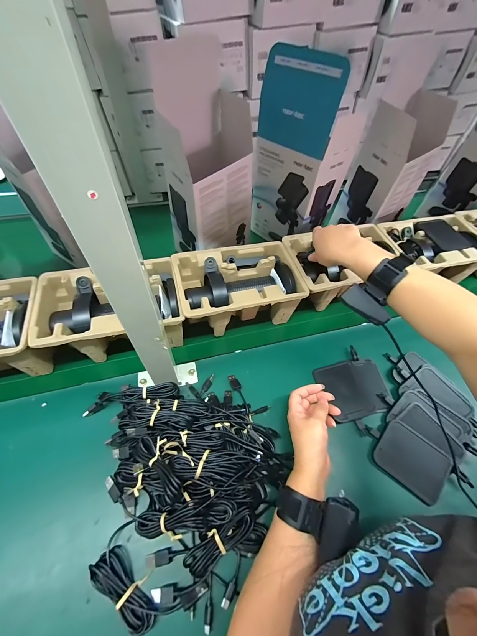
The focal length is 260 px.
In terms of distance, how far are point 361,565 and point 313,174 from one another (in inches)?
22.40

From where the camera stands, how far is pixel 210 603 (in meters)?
0.314

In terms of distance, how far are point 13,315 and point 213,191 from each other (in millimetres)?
376

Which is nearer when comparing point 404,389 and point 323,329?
point 404,389

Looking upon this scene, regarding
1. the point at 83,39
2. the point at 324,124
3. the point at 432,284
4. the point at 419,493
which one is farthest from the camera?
the point at 83,39

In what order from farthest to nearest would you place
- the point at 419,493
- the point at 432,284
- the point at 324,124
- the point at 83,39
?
the point at 83,39 > the point at 324,124 > the point at 419,493 > the point at 432,284

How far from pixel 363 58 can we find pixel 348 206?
341 mm

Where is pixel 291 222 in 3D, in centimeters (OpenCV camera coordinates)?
(12.2, -22.0, 60.1)

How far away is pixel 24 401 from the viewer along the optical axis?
16.41 inches

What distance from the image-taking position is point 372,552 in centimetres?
26.6

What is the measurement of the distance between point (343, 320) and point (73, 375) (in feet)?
1.758

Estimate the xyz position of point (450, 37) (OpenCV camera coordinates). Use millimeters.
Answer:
(537, -711, 650)

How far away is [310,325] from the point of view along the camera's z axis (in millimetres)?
589

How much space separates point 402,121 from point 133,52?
54.4 centimetres

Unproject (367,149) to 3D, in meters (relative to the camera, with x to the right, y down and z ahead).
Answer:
(0.280, -0.367, 0.563)

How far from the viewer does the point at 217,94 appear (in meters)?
0.489

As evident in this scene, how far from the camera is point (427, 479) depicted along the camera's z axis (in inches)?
15.62

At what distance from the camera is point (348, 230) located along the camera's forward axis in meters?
0.418

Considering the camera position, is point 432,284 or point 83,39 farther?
point 83,39

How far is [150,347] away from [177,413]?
0.110 meters

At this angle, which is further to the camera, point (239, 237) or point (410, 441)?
point (239, 237)

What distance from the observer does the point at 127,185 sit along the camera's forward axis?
0.710 meters

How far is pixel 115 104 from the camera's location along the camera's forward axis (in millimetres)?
549
